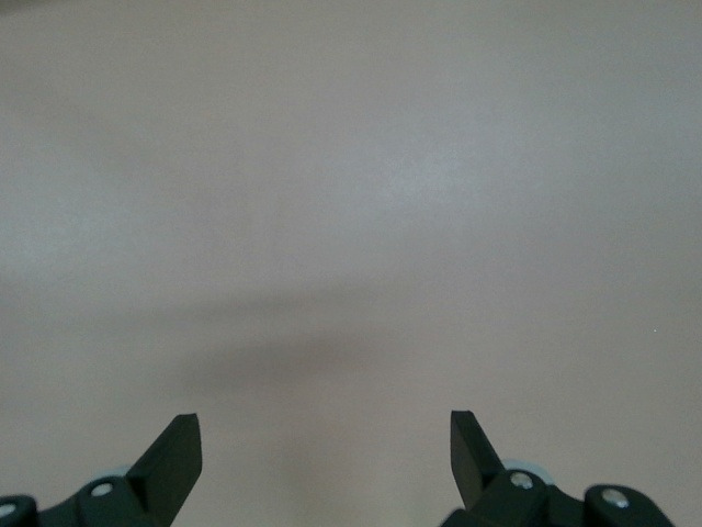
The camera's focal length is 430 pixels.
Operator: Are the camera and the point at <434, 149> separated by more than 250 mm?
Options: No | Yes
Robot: Yes
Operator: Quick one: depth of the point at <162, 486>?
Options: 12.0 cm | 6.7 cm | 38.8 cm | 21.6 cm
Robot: 12.0 cm
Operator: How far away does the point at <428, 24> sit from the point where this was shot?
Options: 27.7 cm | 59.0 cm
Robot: 59.0 cm
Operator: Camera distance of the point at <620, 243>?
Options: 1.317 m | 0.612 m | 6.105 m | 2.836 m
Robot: 0.612 m
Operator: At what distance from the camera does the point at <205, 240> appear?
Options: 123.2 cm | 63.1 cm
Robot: 63.1 cm
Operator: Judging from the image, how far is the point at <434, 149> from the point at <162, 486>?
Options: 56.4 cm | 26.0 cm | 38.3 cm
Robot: 56.4 cm
